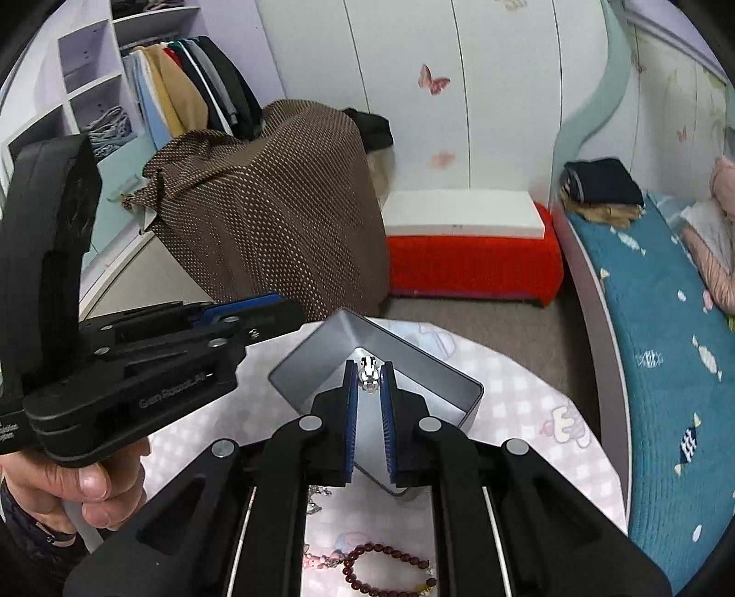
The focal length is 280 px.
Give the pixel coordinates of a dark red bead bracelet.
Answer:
(385,569)

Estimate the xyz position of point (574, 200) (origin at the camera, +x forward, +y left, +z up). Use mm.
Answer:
(779, -750, 358)

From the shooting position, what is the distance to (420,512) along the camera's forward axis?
17.4cm

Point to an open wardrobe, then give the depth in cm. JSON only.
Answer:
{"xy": [183, 91], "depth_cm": 61.1}

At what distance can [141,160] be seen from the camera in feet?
2.02

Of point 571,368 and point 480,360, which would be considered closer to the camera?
point 480,360

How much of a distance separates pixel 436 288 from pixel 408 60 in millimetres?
940

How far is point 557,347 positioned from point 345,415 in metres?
1.15

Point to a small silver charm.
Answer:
(369, 371)

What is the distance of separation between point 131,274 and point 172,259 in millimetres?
161

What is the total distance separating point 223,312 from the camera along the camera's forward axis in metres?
0.13

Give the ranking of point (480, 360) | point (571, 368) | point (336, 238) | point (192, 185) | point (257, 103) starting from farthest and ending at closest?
1. point (257, 103)
2. point (571, 368)
3. point (336, 238)
4. point (192, 185)
5. point (480, 360)

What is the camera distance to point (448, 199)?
3.577 feet

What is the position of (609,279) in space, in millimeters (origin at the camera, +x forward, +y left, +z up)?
(591, -694, 57)

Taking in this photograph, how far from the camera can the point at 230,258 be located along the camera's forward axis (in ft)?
2.32

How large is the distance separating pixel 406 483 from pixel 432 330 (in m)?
0.23

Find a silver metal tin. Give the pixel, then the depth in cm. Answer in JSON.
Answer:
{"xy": [322, 348], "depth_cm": 25.5}

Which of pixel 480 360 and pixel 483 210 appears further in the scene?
pixel 483 210

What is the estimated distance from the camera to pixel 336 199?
2.393ft

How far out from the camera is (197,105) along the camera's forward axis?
0.68m

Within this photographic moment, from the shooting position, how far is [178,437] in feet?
0.84
